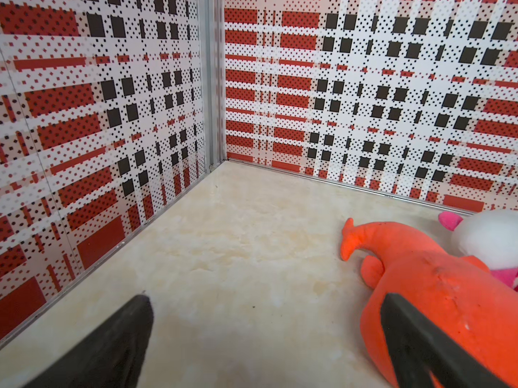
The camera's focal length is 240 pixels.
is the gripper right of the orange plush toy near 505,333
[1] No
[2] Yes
1
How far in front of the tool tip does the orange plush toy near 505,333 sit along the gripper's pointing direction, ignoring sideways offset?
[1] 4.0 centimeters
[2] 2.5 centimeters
2
